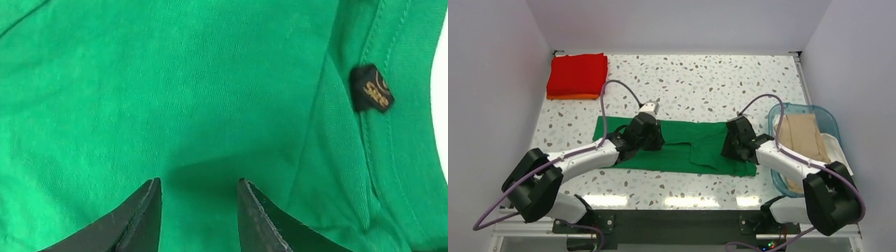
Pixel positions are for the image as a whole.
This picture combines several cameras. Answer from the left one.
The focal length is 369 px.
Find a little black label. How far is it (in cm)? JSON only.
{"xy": [371, 87], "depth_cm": 13.1}
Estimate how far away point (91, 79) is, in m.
0.143
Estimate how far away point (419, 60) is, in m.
0.127
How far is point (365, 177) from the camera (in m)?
0.130
